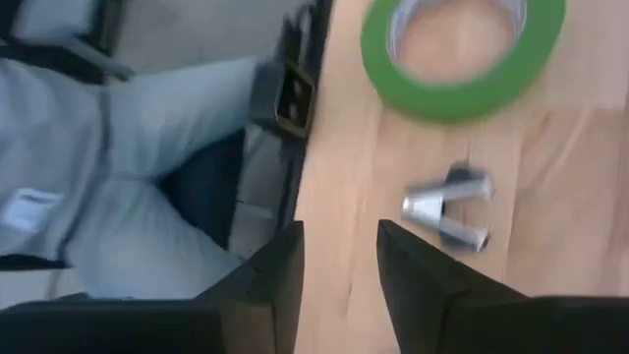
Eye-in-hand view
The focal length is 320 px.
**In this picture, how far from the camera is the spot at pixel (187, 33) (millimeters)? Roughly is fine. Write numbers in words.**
one thousand six hundred fifty-four millimetres

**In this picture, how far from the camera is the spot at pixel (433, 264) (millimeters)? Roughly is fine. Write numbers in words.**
seventy-three millimetres

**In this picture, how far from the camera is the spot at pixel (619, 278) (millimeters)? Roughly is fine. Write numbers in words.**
one hundred seventy millimetres

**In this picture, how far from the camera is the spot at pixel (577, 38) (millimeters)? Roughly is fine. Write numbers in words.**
one hundred ninety-two millimetres

